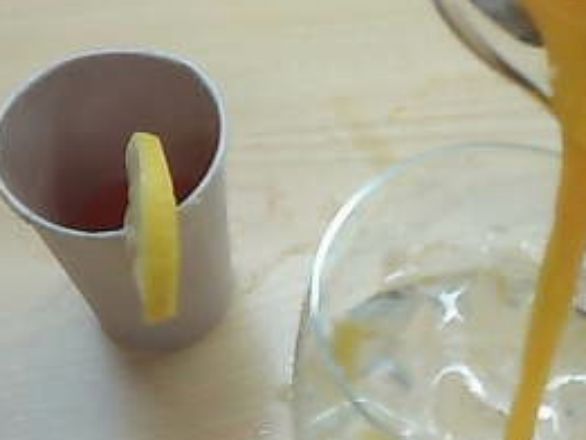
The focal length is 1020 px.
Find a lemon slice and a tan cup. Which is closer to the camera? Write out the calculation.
Lemon slice: at (151, 223), depth ≈ 26.9 cm
Tan cup: at (66, 124), depth ≈ 34.5 cm
Compare the depths: 26.9 < 34.5
Closer: lemon slice
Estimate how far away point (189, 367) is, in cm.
37.7
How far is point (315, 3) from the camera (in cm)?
48.2
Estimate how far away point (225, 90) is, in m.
0.450
